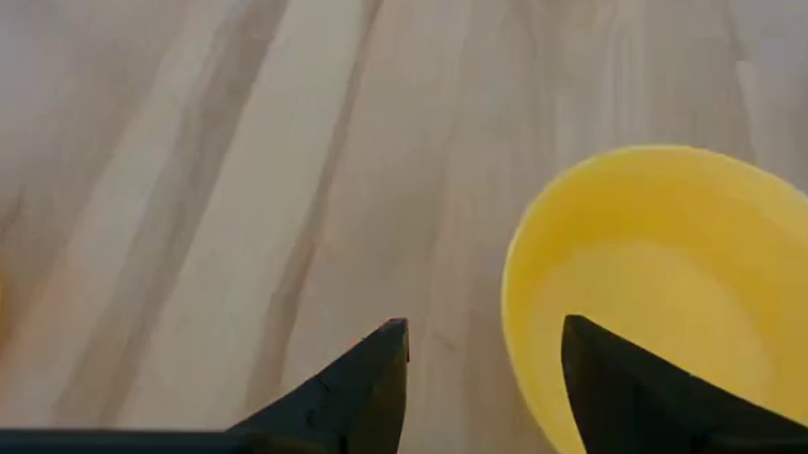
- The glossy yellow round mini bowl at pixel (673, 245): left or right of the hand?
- right
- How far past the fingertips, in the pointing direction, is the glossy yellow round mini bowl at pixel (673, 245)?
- 8.2 centimeters
